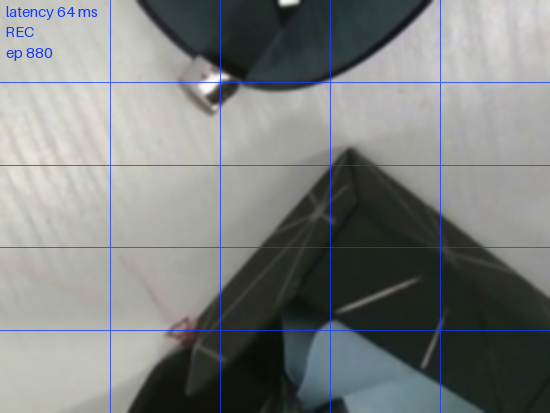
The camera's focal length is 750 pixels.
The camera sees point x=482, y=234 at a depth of 159 mm.
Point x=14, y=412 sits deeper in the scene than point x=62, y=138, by 34 mm.
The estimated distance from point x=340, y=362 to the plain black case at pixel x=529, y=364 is 38 mm.
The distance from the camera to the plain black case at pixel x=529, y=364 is 142 mm.
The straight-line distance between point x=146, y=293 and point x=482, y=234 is 74 mm.
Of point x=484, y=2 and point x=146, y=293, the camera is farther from point x=146, y=293.
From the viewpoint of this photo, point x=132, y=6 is 136 mm away.
